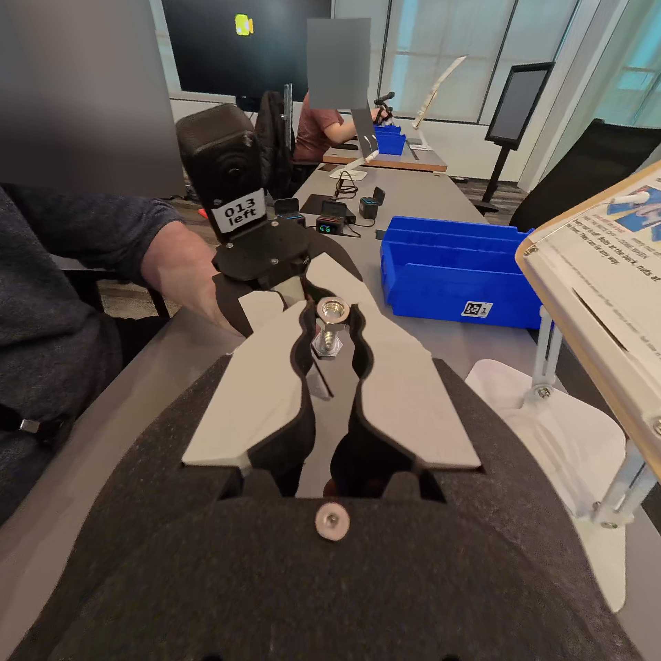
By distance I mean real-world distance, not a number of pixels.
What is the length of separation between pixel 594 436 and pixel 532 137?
18.217 feet

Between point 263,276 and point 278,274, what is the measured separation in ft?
0.039

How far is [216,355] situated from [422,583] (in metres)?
0.378

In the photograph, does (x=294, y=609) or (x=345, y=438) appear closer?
(x=294, y=609)

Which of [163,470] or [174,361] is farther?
[174,361]

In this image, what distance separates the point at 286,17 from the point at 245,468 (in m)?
4.048

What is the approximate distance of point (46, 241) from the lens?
0.311 m

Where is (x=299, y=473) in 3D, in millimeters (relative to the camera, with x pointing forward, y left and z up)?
(267, 30, -138)

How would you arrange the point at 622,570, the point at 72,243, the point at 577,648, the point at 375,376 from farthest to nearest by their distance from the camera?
the point at 72,243, the point at 622,570, the point at 375,376, the point at 577,648

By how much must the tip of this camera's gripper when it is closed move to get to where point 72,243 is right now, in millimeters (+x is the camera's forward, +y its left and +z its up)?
(180, 300, 90)

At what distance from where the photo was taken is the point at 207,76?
3039 mm

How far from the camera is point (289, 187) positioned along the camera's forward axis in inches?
83.94

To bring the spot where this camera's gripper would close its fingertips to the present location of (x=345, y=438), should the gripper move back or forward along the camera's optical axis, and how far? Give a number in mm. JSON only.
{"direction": "forward", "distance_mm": 145}

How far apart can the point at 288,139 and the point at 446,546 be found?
6.738 feet

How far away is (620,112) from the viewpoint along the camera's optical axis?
363.4 cm

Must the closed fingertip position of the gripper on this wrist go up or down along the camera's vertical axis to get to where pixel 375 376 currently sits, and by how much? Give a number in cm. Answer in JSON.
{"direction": "down", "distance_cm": 2.5}

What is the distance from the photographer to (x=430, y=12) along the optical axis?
3503 mm

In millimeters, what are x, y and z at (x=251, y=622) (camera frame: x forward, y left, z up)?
(39, 11, -41)

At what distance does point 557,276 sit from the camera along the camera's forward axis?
222 mm

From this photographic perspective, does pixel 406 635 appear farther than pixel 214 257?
No

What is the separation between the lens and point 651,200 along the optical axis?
235mm

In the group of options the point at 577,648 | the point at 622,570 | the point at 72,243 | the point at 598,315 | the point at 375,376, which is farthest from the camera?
the point at 72,243

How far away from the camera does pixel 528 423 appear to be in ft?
1.025

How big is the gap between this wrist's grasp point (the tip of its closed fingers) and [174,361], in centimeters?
30.8

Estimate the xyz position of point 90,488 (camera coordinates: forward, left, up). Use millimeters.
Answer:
(248, 214, -141)

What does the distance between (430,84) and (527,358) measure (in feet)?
16.796

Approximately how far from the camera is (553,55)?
3606 millimetres
